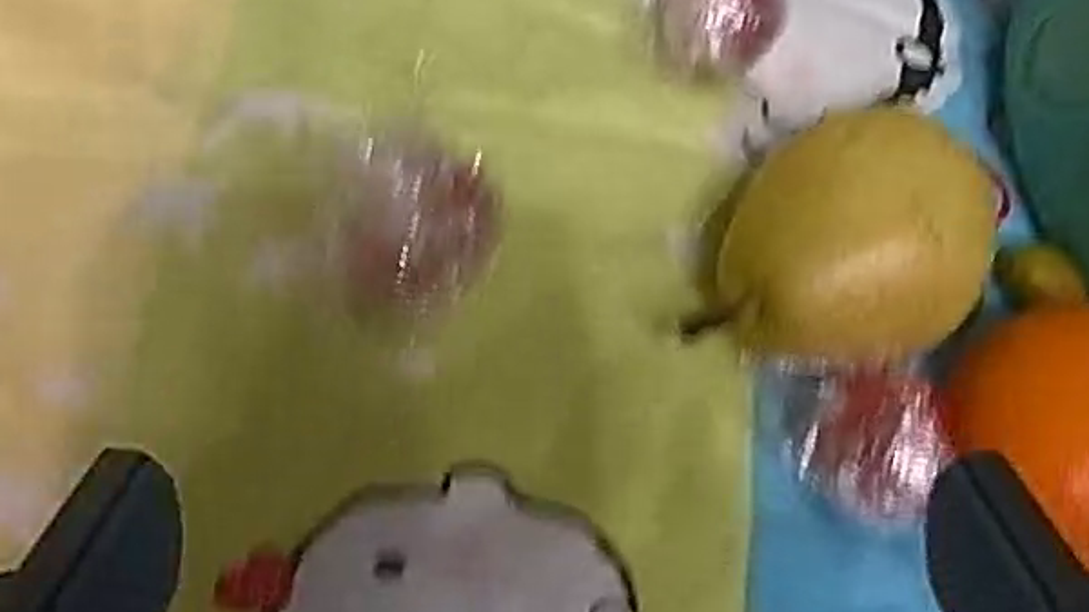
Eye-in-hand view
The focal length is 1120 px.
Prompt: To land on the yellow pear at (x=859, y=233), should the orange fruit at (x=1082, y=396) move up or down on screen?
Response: up

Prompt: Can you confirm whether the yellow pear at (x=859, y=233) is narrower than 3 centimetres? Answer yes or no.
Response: no

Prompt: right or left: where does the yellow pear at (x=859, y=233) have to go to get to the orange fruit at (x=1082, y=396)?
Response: right

